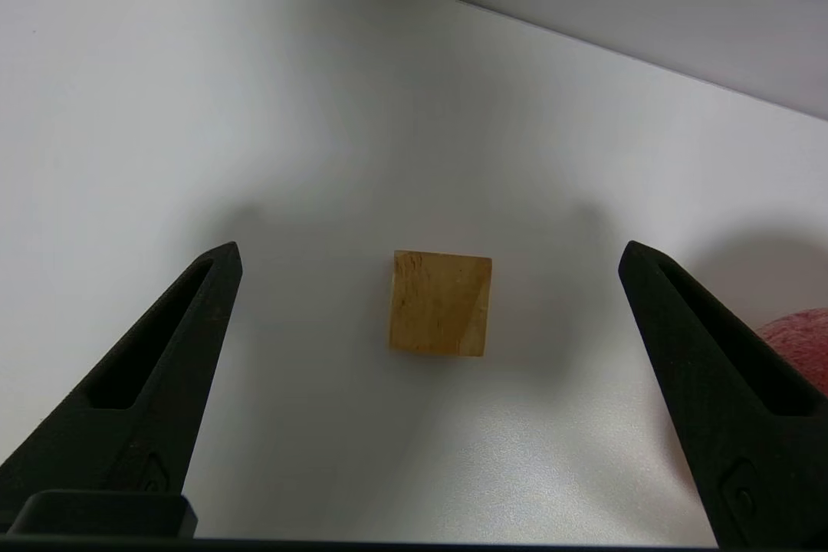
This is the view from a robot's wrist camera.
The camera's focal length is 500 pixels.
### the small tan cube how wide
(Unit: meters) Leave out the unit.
0.025

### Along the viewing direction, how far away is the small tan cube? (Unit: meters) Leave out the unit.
0.129

